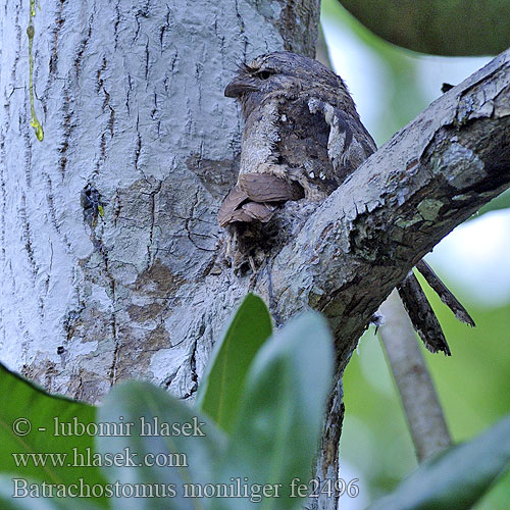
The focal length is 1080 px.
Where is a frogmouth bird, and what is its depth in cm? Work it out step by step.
Location: (310, 158)
Edges: (243, 64), (449, 354)
Size in the image = √((449 − 243)² + (354 − 64)²) = 356 px
Physical size ≈ 22.0 cm
Distance from the camera = focal length × physical size / size in the image = 1080 × 22.0 / 356 = 66.7 cm
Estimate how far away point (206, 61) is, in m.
0.666
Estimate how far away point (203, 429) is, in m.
0.389
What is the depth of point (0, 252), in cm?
64.4
